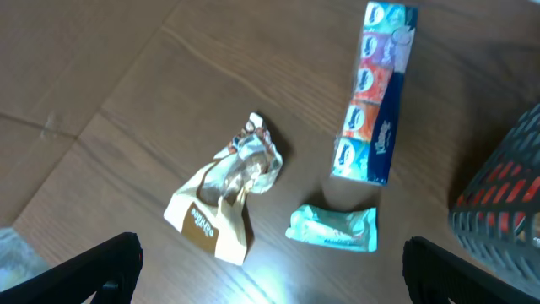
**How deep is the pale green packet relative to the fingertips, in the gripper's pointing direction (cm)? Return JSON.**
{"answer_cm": 20.4}

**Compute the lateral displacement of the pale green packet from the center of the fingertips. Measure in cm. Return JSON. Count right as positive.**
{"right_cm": 8.9}

